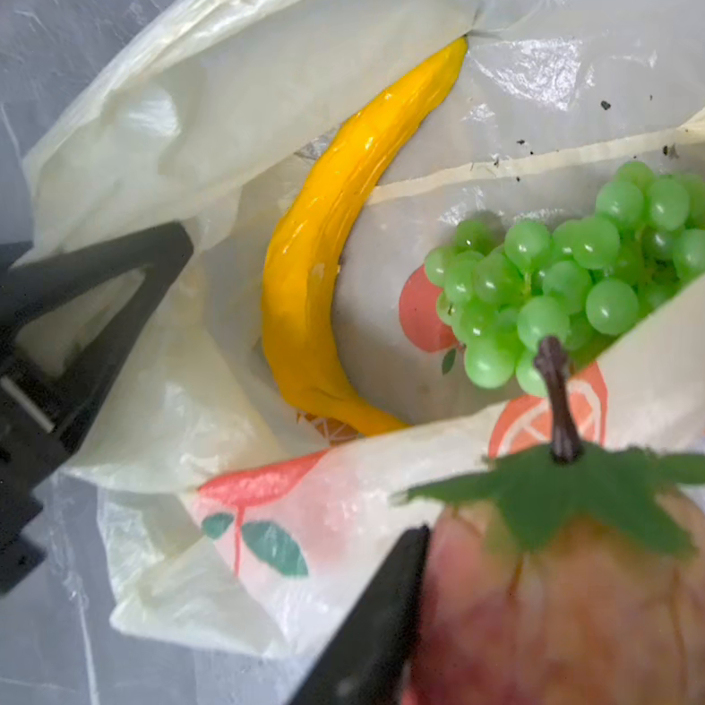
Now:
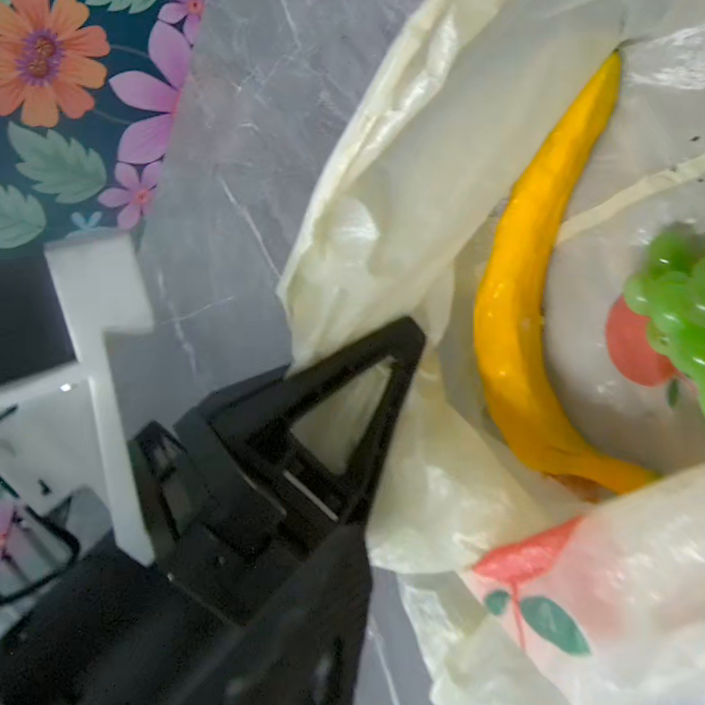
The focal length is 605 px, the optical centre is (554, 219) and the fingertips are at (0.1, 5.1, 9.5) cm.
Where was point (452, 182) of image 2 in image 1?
[274, 105]
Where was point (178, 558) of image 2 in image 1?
out of view
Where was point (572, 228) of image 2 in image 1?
[390, 192]
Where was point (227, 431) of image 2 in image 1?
out of view
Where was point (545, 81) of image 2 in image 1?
[393, 38]
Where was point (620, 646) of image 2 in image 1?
[339, 571]
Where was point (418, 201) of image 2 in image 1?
[232, 112]
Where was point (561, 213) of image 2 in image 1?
[379, 173]
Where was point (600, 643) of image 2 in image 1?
[320, 567]
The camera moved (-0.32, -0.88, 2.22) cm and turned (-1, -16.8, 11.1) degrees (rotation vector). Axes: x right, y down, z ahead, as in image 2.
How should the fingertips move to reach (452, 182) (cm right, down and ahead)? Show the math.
Same point in image 1: (274, 105)
Lens distortion: small, but non-square pixels can throw off triangulation
Depth by eye ≈ 23.5 cm
Right of the camera = (x − centre x) × depth ÷ focal length = (452 − 554) × 23.5 ÷ 605 = -4.0 cm
Down from the camera = (y − centre y) × depth ÷ focal length = (182 − 219) × 23.5 ÷ 605 = -1.4 cm
From the fingertips = (right, down, depth) − fingertips = (-4.0, -1.4, 23.5) − (0.1, 5.1, 9.5) = (-4.1, -6.5, 14.0) cm
Between the fingers? no
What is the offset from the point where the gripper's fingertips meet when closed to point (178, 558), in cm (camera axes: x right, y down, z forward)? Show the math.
Same point in image 1: out of view, so can't triangulate
Depth by eye ≈ 17.6 cm
Right of the camera ≈ -11.0 cm
Down from the camera ≈ 9.3 cm
From the fingertips = (right, down, depth) − fingertips = (-11.0, 9.3, 17.6) − (0.1, 5.1, 9.5) = (-11.1, 4.2, 8.1) cm
Between the fingers? no
